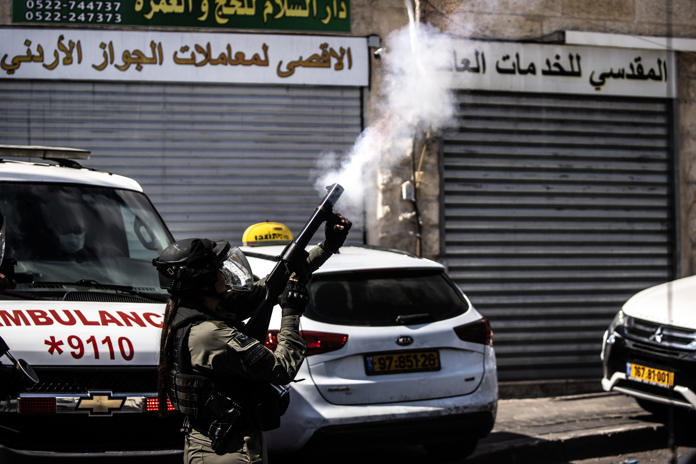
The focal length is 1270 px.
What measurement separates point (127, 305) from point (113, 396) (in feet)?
3.00

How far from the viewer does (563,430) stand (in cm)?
1111

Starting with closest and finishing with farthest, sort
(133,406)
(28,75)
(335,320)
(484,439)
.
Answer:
(133,406) → (335,320) → (484,439) → (28,75)

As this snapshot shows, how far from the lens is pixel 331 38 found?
15.2m

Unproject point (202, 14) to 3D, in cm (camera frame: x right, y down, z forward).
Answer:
(-172, -256, 1498)

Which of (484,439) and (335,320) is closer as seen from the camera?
(335,320)

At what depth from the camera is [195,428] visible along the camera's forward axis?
473 cm

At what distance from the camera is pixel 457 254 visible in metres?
15.6

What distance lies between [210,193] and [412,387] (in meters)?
7.37

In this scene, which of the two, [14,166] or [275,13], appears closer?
[14,166]

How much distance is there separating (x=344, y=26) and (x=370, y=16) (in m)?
0.36

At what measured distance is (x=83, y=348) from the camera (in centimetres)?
611

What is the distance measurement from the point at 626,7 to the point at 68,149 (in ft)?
30.8

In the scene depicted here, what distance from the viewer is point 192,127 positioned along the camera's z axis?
14898 mm

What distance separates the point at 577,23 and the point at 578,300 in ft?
11.6

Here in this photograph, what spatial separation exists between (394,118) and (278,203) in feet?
5.68

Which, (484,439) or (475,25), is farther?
(475,25)

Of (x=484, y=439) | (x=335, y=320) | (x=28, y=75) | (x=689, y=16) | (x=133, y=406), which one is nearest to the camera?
(x=133, y=406)

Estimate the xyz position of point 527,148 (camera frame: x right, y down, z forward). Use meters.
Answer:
(2.25, -1.05, 16.03)

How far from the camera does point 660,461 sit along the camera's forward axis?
33.9ft

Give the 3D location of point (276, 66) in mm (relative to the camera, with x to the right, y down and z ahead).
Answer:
(-845, -1960, 15062)

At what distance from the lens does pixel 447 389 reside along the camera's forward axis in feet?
26.6

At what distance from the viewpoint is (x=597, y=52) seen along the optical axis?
16281 mm
